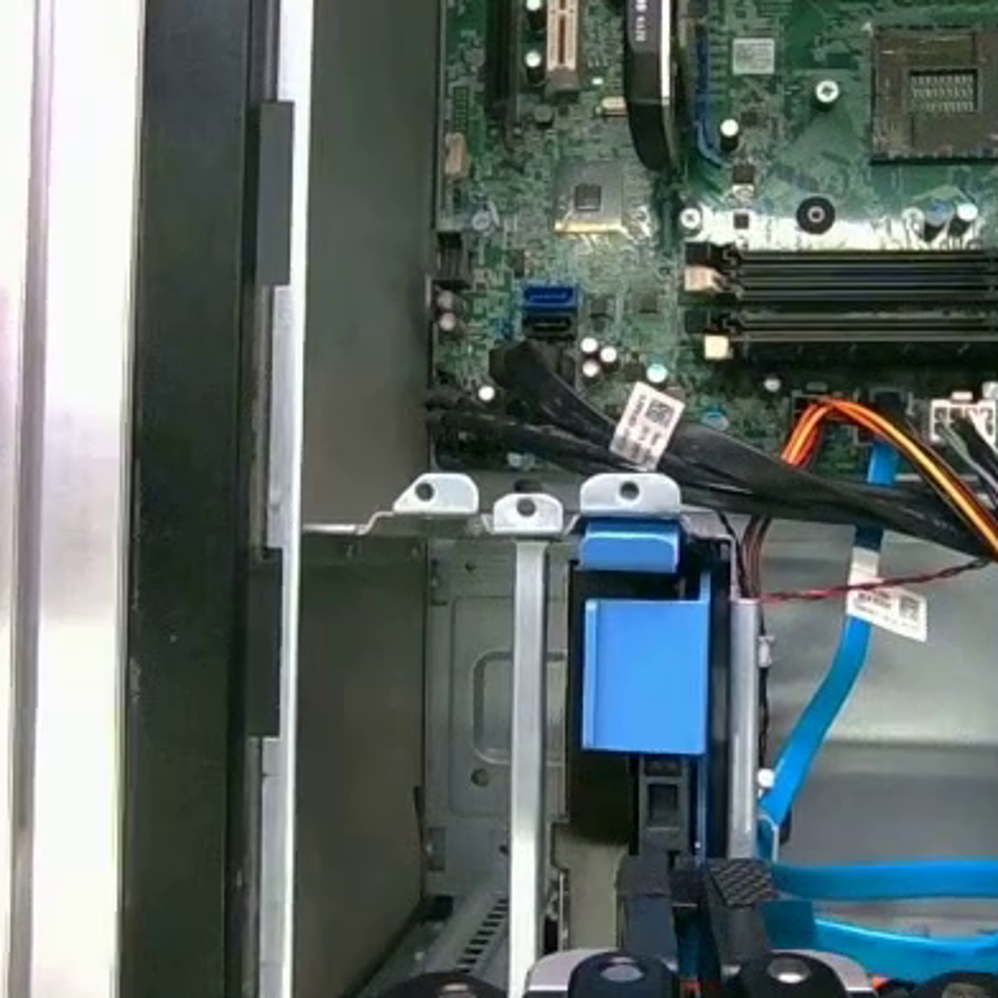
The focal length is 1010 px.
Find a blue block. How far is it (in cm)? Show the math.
Pixel: (642, 645)
Edges: (645, 602), (645, 752)
Span in the image = 752 - 602 = 150 px
Physical span ≈ 2.6 cm
Distance = focal length · physical span / span in the image = 1010 · 2.6 / 150 = 17.5 cm
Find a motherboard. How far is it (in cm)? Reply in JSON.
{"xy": [749, 123], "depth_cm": 31.5}
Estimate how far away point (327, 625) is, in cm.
23.9
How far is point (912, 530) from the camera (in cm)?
25.8
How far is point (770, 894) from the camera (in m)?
0.147
